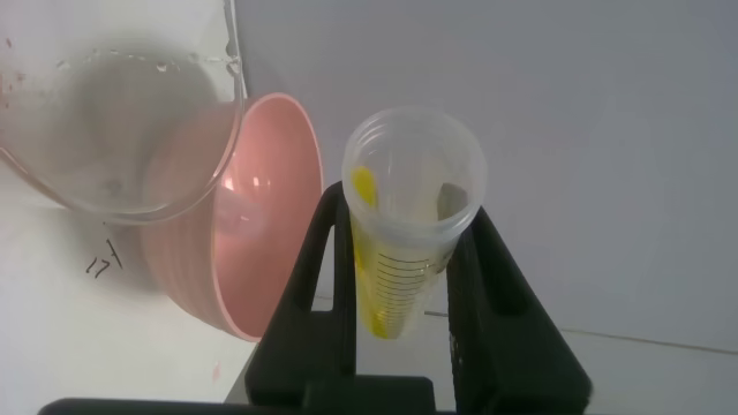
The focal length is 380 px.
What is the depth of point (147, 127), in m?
0.212
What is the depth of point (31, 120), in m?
0.154
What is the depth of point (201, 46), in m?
0.250
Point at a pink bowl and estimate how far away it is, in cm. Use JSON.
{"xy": [260, 203], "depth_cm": 28.3}
